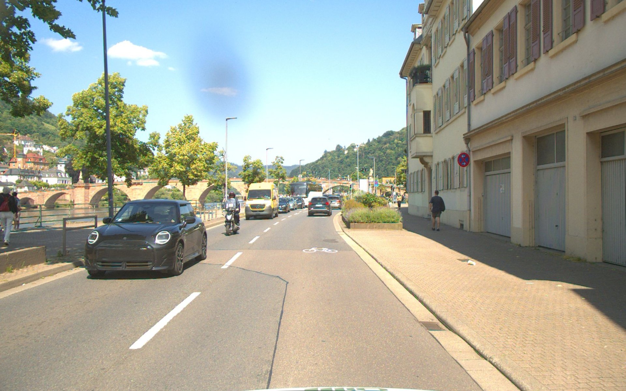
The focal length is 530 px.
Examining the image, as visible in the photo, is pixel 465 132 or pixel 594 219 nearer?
pixel 594 219

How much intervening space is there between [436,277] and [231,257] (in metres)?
5.35

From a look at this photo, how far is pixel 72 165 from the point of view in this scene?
3039 cm

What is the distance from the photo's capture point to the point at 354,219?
969 inches

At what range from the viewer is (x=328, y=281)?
31.0 ft

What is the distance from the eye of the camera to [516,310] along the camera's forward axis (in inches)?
274

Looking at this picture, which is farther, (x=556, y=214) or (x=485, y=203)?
(x=485, y=203)

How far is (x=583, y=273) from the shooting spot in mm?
10074

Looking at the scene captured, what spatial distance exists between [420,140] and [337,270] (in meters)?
21.9

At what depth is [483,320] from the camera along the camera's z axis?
6.41 m

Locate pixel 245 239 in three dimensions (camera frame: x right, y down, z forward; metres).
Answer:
(-2.56, 1.59, 18.63)

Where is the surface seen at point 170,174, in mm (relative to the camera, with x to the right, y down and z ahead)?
(-12286, -1397, 43715)

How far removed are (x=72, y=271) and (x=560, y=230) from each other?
39.2 ft

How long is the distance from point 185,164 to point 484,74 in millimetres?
29347

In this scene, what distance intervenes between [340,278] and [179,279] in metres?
2.92

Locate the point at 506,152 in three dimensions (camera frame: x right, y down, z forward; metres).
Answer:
(6.14, -1.22, 17.15)

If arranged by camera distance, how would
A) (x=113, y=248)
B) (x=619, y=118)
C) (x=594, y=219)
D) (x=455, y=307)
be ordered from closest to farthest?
(x=455, y=307)
(x=113, y=248)
(x=619, y=118)
(x=594, y=219)

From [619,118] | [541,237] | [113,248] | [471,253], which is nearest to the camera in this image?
[113,248]

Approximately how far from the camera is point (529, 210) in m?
15.6

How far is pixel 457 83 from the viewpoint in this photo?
24.0m

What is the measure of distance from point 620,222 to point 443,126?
16963mm

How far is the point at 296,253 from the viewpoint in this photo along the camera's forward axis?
1414 cm

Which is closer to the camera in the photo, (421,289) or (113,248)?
(421,289)
